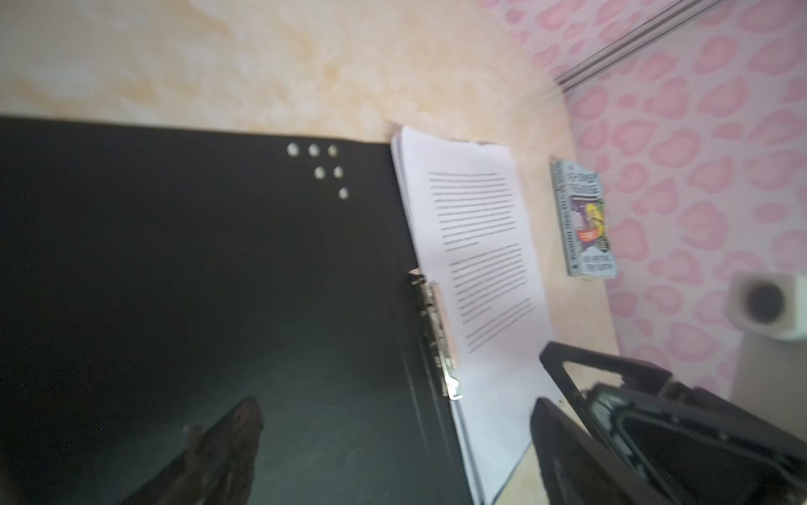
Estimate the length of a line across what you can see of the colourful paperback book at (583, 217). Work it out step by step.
True span ≈ 20.1 cm
Edges: (575, 162), (593, 277)
Span in pixels = √((593 − 575)² + (277 − 162)²) = 116 px
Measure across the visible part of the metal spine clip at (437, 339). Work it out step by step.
True span ≈ 10.4 cm
Edges: (418, 274), (455, 399)
Span in pixels = √((455 − 418)² + (399 − 274)²) = 130 px
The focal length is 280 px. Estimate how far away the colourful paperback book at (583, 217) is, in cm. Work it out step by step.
Distance from the camera = focal length × true span / span in pixels = 280 × 20.1 / 116 = 48.5 cm
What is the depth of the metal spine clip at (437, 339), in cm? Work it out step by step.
Distance from the camera = focal length × true span / span in pixels = 280 × 10.4 / 130 = 22.4 cm
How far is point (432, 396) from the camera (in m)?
0.222
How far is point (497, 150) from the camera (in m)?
0.370
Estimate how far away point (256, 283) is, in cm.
15.4
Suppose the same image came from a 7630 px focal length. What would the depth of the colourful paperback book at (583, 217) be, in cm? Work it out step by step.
Distance from the camera = focal length × true span / span in pixels = 7630 × 20.1 / 116 = 1322.1 cm
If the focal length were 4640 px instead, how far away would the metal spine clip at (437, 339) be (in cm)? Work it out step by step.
Distance from the camera = focal length × true span / span in pixels = 4640 × 10.4 / 130 = 371.2 cm
